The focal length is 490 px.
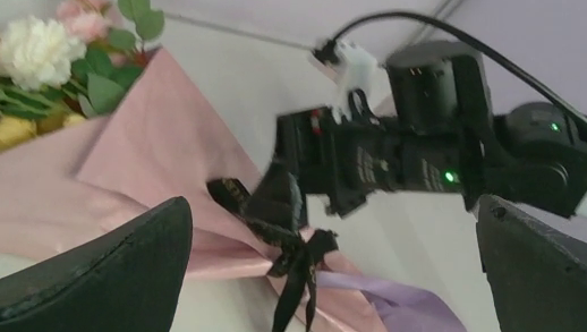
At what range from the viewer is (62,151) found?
43.0 cm

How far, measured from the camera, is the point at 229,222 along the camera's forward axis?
1.548ft

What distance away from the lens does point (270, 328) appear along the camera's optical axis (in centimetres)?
52.0

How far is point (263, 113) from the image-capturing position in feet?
2.377

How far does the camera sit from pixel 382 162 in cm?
38.4

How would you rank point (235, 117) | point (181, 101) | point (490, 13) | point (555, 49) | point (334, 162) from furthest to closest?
point (490, 13)
point (555, 49)
point (235, 117)
point (181, 101)
point (334, 162)

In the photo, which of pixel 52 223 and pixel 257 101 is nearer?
pixel 52 223

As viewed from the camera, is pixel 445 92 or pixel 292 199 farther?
pixel 292 199

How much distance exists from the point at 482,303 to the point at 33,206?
24.96 inches

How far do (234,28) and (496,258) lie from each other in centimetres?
78.3

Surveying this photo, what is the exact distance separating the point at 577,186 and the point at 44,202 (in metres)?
0.405

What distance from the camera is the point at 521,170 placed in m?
0.319

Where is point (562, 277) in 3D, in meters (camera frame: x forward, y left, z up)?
(0.088, -0.051, -0.021)

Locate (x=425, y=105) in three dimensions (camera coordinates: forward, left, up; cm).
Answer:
(33.6, -9.4, 4.3)

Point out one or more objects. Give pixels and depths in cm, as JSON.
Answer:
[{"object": "bouquet", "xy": [127, 201], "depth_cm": 42.7}]

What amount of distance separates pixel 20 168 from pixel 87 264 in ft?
1.210

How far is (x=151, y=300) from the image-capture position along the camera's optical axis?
121 mm

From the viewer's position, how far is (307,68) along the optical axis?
0.866 metres
